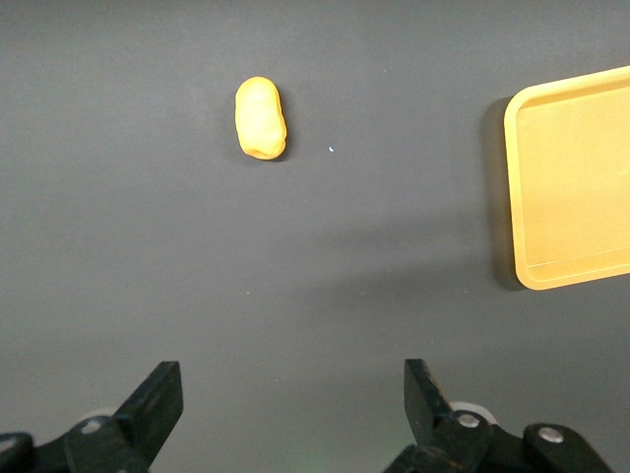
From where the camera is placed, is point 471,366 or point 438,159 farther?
point 471,366

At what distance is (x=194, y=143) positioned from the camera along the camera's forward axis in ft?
1.596

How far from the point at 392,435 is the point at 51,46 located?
708mm

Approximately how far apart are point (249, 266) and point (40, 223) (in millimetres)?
283

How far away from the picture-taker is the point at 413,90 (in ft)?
1.563

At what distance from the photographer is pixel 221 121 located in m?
0.481

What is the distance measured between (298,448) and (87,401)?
1.085ft

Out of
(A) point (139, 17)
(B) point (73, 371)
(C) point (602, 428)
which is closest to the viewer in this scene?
(A) point (139, 17)

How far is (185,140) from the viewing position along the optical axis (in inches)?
19.12

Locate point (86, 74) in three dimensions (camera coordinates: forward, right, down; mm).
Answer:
(464, -285, -204)

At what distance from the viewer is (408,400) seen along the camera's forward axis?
14.5 centimetres

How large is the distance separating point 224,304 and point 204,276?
4.9 centimetres

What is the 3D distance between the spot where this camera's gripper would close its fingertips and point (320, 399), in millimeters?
451

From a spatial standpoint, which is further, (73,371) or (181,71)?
(73,371)

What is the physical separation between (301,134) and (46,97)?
319 mm

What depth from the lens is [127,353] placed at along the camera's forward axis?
21.78 inches

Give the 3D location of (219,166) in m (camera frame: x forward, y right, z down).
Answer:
(0.494, -0.128, -0.097)

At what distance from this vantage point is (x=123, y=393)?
56.9cm

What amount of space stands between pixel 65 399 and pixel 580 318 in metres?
0.777

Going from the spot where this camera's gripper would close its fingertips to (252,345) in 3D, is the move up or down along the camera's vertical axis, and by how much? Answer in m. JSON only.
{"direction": "down", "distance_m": 0.090}

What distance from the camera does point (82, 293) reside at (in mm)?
530

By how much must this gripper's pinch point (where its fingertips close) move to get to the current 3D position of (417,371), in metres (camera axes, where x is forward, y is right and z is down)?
(-0.028, 0.046, -0.016)

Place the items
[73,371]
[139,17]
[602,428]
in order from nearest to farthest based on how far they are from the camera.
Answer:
[139,17]
[73,371]
[602,428]

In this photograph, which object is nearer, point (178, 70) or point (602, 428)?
point (178, 70)

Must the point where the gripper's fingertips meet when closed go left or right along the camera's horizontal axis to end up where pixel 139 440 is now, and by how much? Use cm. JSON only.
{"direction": "left", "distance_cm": 4.5}

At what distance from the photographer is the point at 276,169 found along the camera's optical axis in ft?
1.631

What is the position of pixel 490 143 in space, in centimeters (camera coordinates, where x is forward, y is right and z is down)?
(49.3, 22.4, -12.6)
